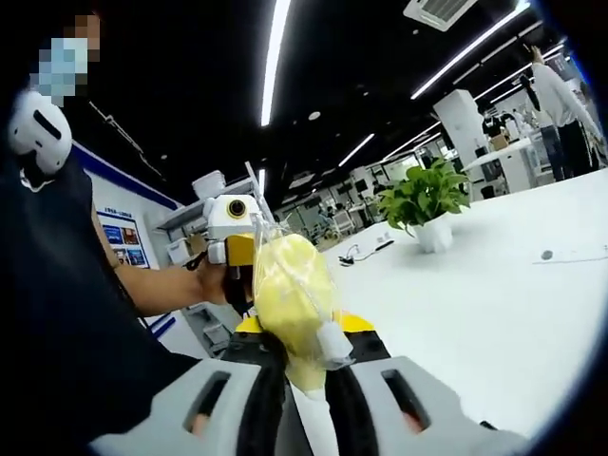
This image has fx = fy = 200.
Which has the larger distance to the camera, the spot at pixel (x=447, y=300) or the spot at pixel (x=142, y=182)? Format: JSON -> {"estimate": "spot at pixel (x=142, y=182)"}
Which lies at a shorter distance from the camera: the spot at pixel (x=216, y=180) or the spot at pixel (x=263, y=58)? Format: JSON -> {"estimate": "spot at pixel (x=263, y=58)"}
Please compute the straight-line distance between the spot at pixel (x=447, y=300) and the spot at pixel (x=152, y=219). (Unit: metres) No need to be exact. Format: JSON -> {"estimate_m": 3.1}
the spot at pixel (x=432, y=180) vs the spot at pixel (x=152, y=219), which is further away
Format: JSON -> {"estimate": "spot at pixel (x=152, y=219)"}
